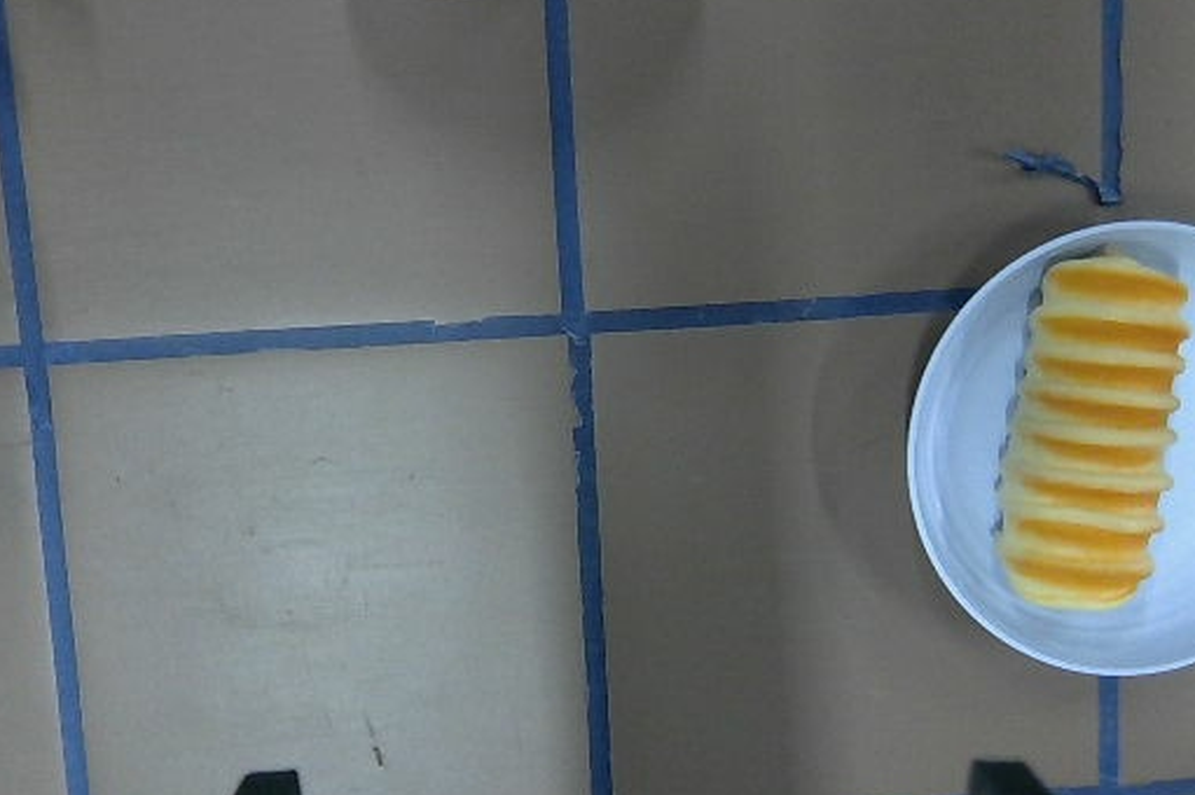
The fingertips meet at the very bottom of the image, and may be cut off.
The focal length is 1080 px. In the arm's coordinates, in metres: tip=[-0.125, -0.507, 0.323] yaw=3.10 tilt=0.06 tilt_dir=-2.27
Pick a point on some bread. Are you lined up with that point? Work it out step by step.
Bread: at (1093, 429)
Going straight down, the gripper lands at: (550, 479)
Offset right in the picture ≈ 0.224 m
Offset up in the picture ≈ 0.022 m
Picture right, in the arm's axes = (cos(yaw), sin(yaw)) = (cos(3.10), sin(3.10)) = (-0.999, 0.042)
Picture up, in the arm's axes = (-sin(yaw), cos(yaw)) = (-0.042, -0.999)
Move = offset right * picture right + offset up * picture up = 0.224 * (-0.999, 0.042) + 0.022 * (-0.042, -0.999) = (-0.225, -0.013) m
Target = tip + move = (-0.125, -0.507) + (-0.225, -0.013) = (-0.350, -0.520) m
Distance to move = sqrt((-0.225)^2 + (-0.013)^2) = 0.225 m
Lined up (within 0.02 m)? 0.225 >= 0.02, so no
